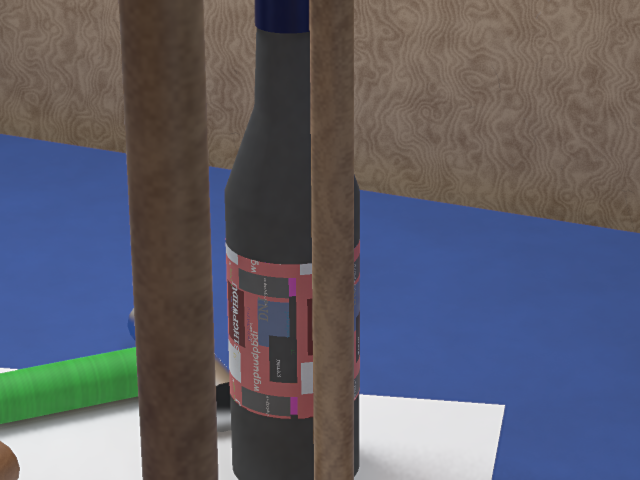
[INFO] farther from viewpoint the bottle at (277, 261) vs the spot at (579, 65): The spot at (579, 65).
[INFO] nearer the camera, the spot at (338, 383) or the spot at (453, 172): The spot at (338, 383).
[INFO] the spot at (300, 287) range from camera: 808 mm.
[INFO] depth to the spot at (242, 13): 1238 mm.
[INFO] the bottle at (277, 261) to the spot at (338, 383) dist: 65 mm.
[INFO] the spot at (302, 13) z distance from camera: 778 mm.
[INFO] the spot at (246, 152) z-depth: 804 mm.
